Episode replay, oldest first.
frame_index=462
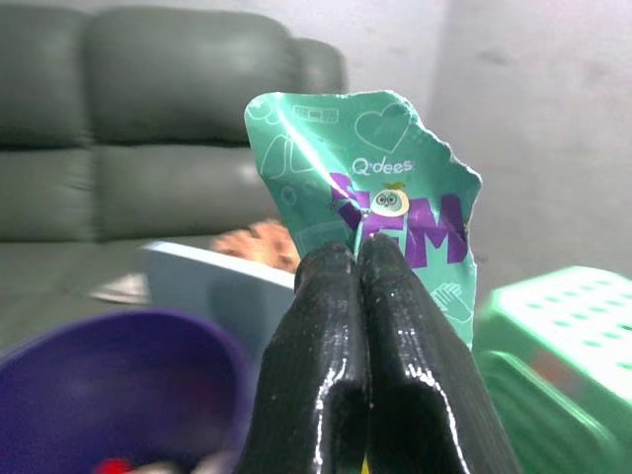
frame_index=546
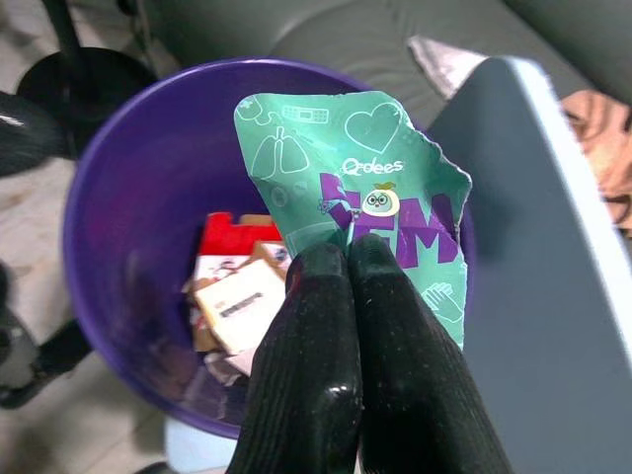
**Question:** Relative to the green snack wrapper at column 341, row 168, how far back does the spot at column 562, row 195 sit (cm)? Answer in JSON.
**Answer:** {"estimate_cm": 14.5}

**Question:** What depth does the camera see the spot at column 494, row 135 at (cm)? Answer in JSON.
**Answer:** {"estimate_cm": 33.0}

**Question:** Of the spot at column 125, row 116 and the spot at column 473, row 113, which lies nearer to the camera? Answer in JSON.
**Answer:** {"estimate": "spot at column 125, row 116"}

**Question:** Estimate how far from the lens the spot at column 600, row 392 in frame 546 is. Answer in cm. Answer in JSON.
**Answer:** {"estimate_cm": 24.3}

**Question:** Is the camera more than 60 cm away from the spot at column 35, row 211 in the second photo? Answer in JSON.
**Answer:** {"estimate": true}

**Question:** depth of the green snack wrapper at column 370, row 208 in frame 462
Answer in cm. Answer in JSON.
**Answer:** {"estimate_cm": 12.7}

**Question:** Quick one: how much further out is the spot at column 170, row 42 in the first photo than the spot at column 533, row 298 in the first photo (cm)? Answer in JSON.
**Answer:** {"estimate_cm": 41.4}

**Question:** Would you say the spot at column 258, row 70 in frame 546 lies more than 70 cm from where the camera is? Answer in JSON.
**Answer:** {"estimate": false}

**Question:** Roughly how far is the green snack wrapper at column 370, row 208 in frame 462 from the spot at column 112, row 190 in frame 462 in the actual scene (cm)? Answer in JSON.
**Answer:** {"estimate_cm": 102.4}

